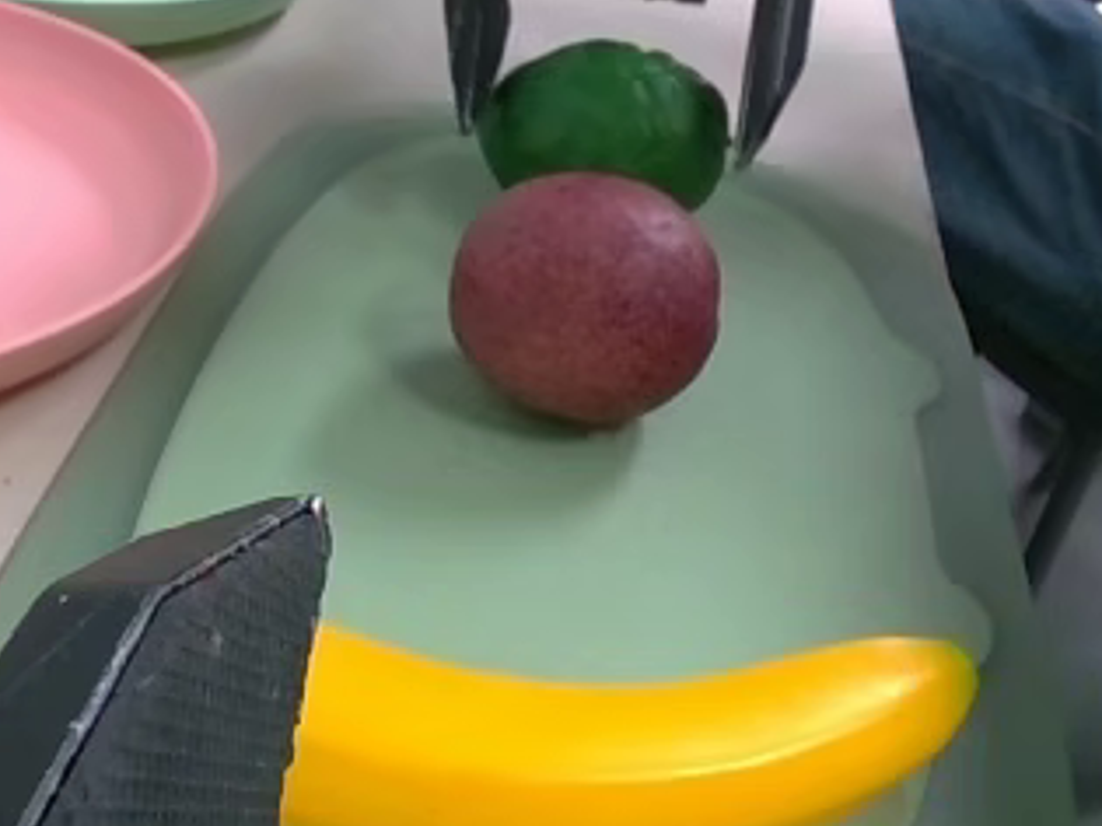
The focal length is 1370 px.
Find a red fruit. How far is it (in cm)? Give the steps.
Location: (582, 302)
Endpoints: (453, 299), (718, 299)
Apparent size = 718 − 453 = 265 px
True size ≈ 6.0 cm
Depth = focal length × true size / apparent size = 1370 × 6.0 / 265 = 31.0 cm
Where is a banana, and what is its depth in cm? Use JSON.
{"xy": [442, 775], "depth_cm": 20.7}
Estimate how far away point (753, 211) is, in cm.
42.5
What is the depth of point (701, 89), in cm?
39.0
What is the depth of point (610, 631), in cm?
27.4
